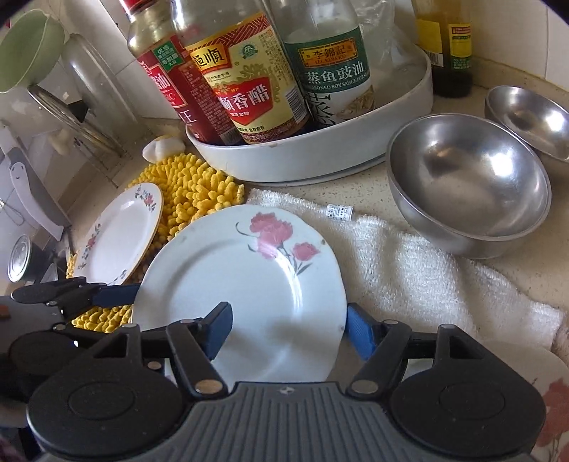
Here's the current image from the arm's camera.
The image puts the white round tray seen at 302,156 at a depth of 197 millimetres.
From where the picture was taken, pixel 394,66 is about 208 millimetres away.
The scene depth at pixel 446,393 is 48 millimetres.
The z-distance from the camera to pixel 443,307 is 130 millimetres.
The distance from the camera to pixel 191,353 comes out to 71 millimetres.
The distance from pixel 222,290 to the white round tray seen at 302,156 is 116 millimetres.
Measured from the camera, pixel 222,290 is 173 millimetres away.
